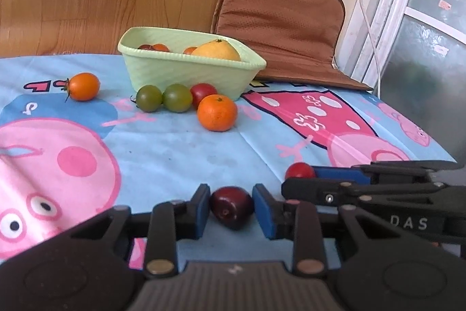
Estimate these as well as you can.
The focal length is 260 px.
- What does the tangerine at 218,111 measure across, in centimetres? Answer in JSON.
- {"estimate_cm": 3.7}
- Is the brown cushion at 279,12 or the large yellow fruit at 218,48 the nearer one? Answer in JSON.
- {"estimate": "large yellow fruit"}
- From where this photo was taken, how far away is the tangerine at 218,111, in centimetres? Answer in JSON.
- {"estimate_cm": 23.3}
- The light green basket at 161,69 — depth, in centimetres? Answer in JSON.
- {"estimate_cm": 25.6}
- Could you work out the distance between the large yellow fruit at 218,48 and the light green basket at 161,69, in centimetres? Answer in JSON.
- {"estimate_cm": 7.7}
